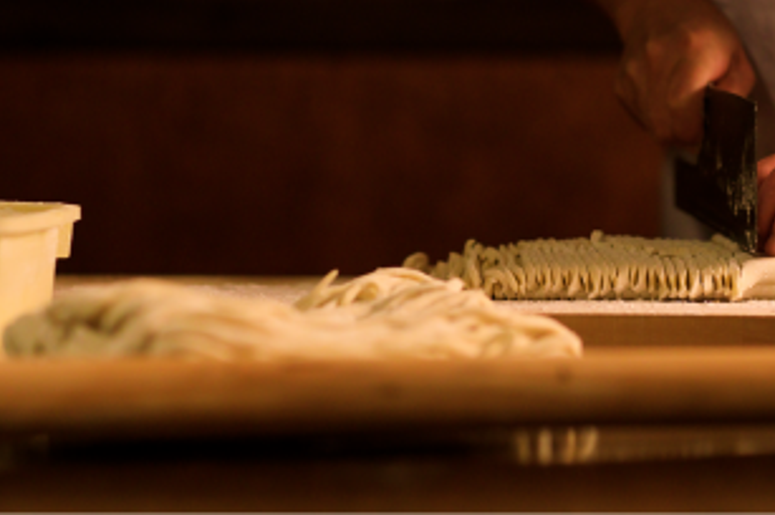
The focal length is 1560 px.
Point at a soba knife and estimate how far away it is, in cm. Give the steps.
Pixel: (723, 170)
Edge pixels: (723, 92), (725, 236)
Apparent size = sqrt((725 - 723)**2 + (236 - 92)**2) = 144 px
Physical size ~ 11.1 cm
Depth = focal length * physical size / apparent size = 1560 * 11.1 / 144 = 120.2 cm
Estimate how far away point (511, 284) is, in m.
1.105
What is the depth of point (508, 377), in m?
0.825
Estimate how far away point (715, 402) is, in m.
0.825
